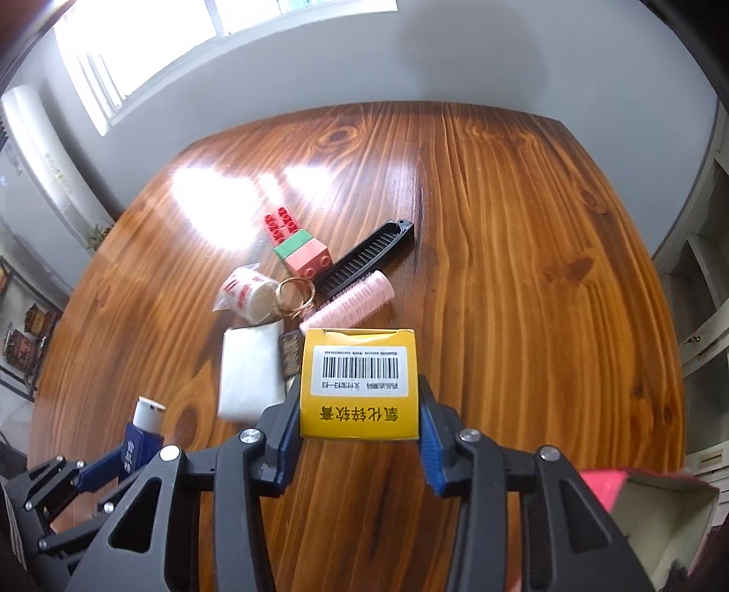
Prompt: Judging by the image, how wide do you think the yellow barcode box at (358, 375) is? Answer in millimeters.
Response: Approx. 42 mm

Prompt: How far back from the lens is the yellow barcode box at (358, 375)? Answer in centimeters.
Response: Approx. 10.0 cm

